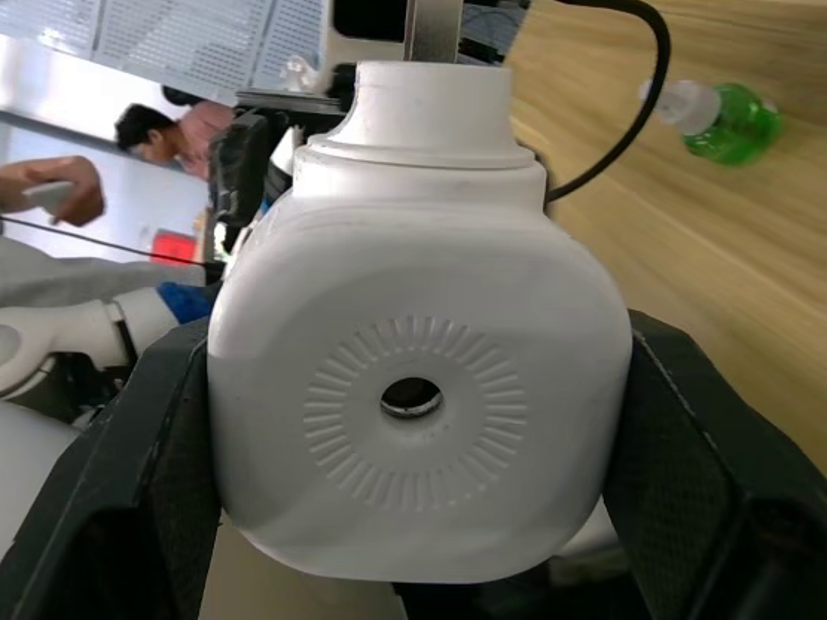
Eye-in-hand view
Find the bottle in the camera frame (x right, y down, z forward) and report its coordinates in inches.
(8.6, -3.3, 12.9)
